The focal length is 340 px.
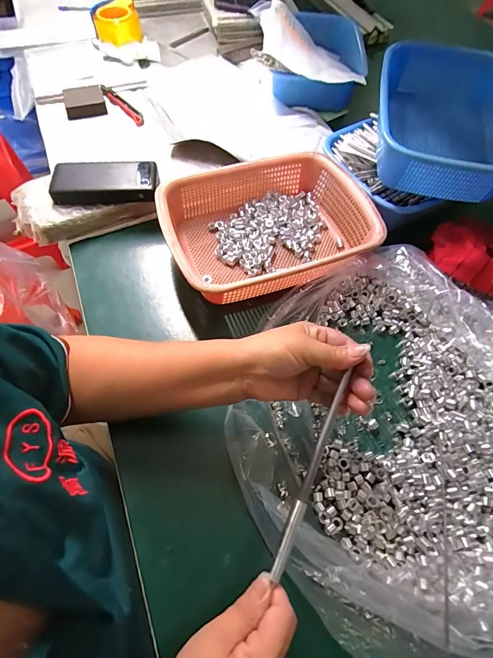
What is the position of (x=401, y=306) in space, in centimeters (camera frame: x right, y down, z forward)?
(21.5, -3.2, 47.4)

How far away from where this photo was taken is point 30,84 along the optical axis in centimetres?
68.4

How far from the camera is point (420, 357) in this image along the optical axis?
45.3 cm

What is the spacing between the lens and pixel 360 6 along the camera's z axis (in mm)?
887

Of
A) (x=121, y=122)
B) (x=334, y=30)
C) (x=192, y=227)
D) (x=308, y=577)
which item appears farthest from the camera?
(x=334, y=30)

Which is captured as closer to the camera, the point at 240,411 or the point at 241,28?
the point at 240,411

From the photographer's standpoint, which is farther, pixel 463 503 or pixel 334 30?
pixel 334 30

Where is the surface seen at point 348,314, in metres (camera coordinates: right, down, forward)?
(0.144, -0.021, 0.482)

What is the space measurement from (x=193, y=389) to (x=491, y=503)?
33.8cm

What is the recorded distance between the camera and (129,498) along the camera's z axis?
354 millimetres

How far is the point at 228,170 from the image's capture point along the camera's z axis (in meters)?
0.51

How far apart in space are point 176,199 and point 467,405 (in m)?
0.48

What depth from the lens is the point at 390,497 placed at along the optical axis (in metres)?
0.37

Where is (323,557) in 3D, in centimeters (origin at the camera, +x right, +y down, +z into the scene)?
(7.5, 22.4, 33.6)

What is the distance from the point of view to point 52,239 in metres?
0.51

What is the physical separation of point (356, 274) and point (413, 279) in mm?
79

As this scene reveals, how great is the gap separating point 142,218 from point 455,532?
57.6 cm

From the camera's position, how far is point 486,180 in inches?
17.62

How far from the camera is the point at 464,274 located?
45.5cm

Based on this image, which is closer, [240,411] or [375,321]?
[240,411]

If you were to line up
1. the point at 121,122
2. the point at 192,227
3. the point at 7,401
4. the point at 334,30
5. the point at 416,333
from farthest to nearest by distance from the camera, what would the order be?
1. the point at 334,30
2. the point at 121,122
3. the point at 192,227
4. the point at 416,333
5. the point at 7,401

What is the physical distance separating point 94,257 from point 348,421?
0.44 metres

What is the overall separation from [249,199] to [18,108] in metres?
0.54
